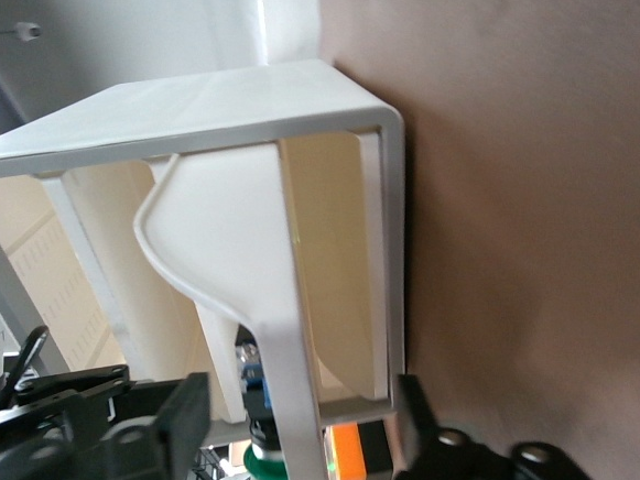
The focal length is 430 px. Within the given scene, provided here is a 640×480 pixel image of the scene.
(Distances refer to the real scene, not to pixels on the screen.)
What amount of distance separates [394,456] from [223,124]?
409 mm

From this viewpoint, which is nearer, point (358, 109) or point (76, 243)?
point (358, 109)

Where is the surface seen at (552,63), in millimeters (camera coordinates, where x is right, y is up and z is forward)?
(72, 55, 130)

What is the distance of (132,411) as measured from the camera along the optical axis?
31.5 centimetres

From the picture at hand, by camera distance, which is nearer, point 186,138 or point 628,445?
point 628,445

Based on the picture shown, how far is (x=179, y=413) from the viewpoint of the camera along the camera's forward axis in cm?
12.5

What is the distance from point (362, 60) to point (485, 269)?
0.260m

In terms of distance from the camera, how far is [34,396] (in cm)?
30.1

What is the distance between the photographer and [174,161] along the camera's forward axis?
10.03 inches

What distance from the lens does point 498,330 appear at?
18.7 cm

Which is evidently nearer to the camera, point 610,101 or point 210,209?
point 610,101

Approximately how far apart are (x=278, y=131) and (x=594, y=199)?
7.10 inches

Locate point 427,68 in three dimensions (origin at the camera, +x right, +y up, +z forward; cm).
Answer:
(5.9, 9.4, 23.3)

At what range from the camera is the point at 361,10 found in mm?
365

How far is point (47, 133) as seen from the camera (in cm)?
30.1

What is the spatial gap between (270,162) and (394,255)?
0.118 metres

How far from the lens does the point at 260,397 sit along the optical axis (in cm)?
21.6
